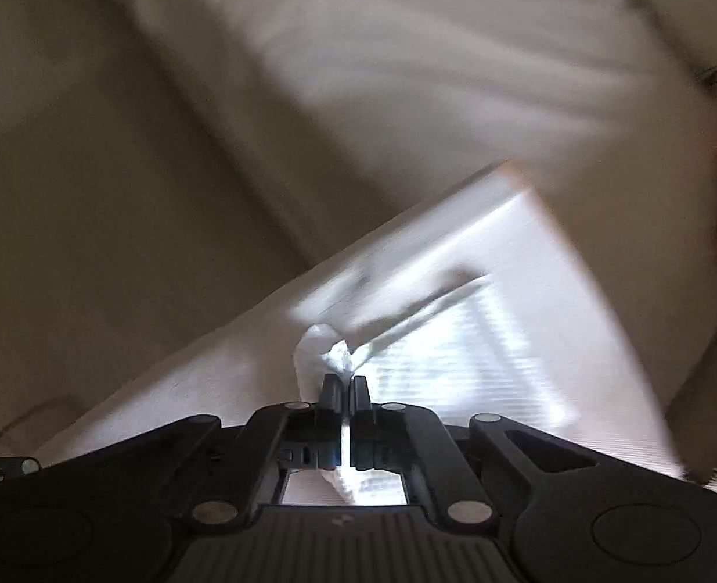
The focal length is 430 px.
Looking at this photo, what's the depth of the surface at (521, 279)?
[a] 59 centimetres
[b] 23 centimetres
[c] 37 centimetres
Answer: [b]
Please compare the surface at (55, 160) and the surface at (453, 372) and say which is nearer to the camera.
[a] the surface at (453, 372)
[b] the surface at (55, 160)
Answer: [a]
Between the surface at (450, 230) and the surface at (521, 279), what's the distance?
[a] 5 centimetres
[b] 20 centimetres
[c] 41 centimetres
[d] 10 centimetres
Answer: [a]
distance from camera to the surface at (450, 230)?
[a] 44 centimetres
[b] 23 centimetres
Answer: [b]
Checking: how far is the surface at (55, 160) from the surface at (155, 311)?
[a] 26 centimetres
[b] 59 centimetres
[c] 40 centimetres
Answer: [c]
